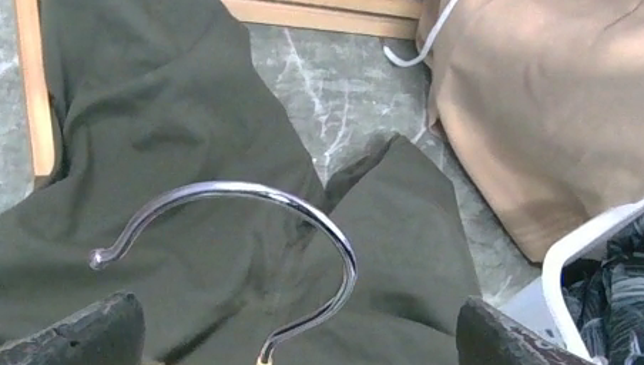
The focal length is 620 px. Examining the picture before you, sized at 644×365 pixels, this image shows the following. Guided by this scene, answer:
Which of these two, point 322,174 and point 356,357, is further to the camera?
point 322,174

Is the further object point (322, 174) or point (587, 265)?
point (587, 265)

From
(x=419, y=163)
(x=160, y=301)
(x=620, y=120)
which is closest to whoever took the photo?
(x=160, y=301)

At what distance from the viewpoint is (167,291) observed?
1.147 ft

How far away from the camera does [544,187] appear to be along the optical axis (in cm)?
48.1

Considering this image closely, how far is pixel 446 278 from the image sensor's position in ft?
1.346

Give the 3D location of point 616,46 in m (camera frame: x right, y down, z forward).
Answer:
(0.170, -0.078, 0.361)

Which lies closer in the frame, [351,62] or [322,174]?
[322,174]

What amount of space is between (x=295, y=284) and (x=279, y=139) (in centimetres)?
10.5

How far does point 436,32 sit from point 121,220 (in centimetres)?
26.5

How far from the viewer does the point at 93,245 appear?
337mm

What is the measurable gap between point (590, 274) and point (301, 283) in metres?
0.296

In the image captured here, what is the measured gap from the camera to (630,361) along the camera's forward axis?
1.554ft

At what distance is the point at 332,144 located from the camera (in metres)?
0.484

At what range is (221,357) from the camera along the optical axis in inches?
13.74

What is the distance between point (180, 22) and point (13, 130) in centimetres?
12.0

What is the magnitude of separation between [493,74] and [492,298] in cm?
18.6

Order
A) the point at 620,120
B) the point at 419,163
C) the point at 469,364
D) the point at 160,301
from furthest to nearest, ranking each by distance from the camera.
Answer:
the point at 419,163, the point at 620,120, the point at 160,301, the point at 469,364

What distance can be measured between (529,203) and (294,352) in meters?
0.245

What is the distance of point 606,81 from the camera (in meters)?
0.374

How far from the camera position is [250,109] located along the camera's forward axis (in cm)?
41.2

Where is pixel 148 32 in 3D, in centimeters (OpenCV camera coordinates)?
(-10.2, -8.8, 37.1)

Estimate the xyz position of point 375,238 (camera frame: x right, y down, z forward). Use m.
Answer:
(0.035, 0.038, 0.403)
